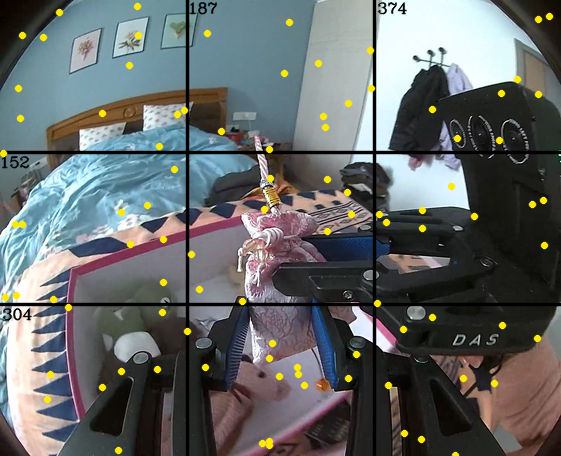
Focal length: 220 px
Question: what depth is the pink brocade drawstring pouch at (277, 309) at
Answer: Roughly 10.8cm.

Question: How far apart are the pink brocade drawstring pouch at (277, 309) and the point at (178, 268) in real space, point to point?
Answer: About 20.9cm.

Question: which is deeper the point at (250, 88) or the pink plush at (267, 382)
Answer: The point at (250, 88) is further.

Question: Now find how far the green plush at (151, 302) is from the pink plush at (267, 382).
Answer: ~15.8cm

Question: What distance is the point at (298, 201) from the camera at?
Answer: 54.2cm.

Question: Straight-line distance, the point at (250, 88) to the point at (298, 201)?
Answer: Best guess: 178.6cm.

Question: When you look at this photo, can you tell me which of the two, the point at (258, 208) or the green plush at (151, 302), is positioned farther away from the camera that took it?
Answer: The point at (258, 208).

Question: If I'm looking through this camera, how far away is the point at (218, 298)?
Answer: Roughly 28.6cm from the viewpoint.

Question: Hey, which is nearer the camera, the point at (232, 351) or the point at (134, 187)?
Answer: The point at (232, 351) is closest.

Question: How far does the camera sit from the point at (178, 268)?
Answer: The camera is 26.6cm from the point at (178, 268).

